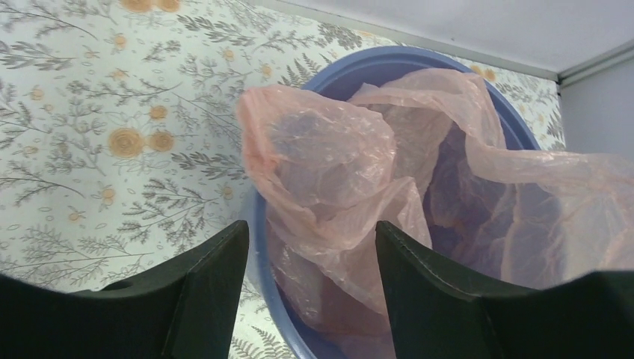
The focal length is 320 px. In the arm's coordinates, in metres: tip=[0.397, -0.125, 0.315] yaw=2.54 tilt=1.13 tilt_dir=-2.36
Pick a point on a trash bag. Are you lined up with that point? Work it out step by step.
Trash bag: at (342, 149)
Where the gripper would land if lowered vertically: (231, 243)
Error right in the image ~ 0.018 m
Error up in the image ~ 0.040 m
Image right, in the arm's axes = (cos(yaw), sin(yaw)) = (cos(2.54), sin(2.54)) = (-0.824, 0.566)
Image up, in the arm's axes = (-sin(yaw), cos(yaw)) = (-0.566, -0.824)
Move = error right * image right + error up * image up = 0.018 * (-0.824, 0.566) + 0.040 * (-0.566, -0.824) = (-0.037, -0.023) m
Target = tip + move = (0.397, -0.125) + (-0.037, -0.023) = (0.360, -0.148) m
Distance to move = sqrt((-0.037)**2 + (-0.023)**2) = 0.044 m
Lined up (within 0.02 m)? 0.044 >= 0.02, so no
